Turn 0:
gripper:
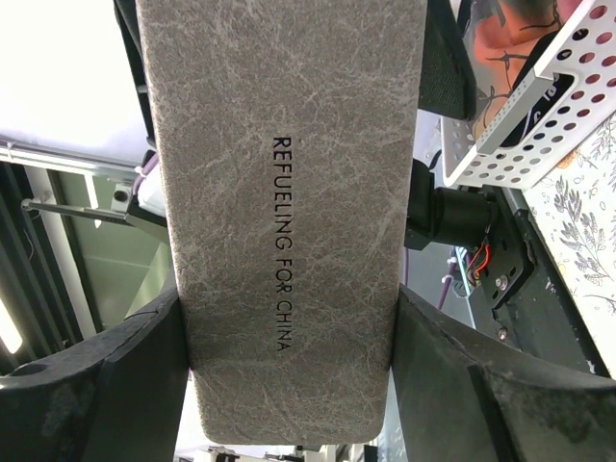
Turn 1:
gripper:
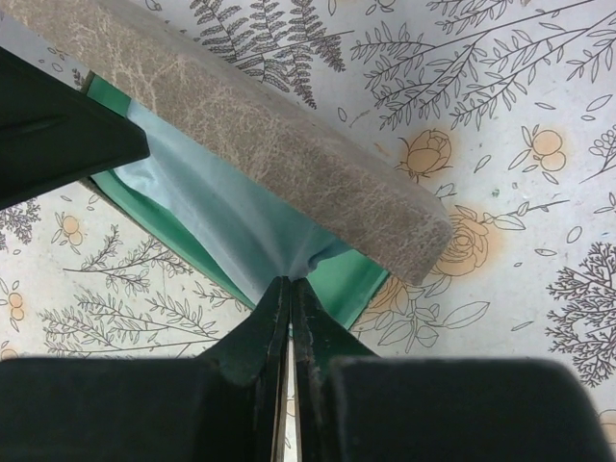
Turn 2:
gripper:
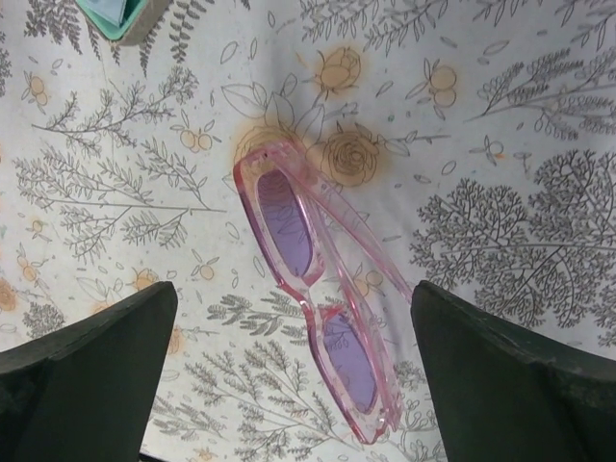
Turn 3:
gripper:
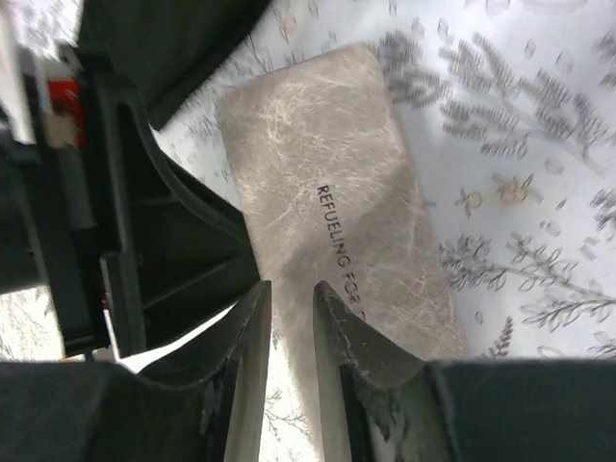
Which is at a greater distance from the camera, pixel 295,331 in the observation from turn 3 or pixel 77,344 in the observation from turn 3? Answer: pixel 295,331 in the observation from turn 3
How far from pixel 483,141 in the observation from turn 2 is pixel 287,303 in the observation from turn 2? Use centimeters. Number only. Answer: 12.9
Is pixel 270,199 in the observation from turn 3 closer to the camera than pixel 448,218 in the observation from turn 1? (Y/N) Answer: N
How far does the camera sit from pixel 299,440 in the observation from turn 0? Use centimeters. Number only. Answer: 13.6
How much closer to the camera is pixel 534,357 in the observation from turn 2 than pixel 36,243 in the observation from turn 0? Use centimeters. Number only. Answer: 320.9
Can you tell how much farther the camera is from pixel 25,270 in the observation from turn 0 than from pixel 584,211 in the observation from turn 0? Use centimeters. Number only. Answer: 287.1
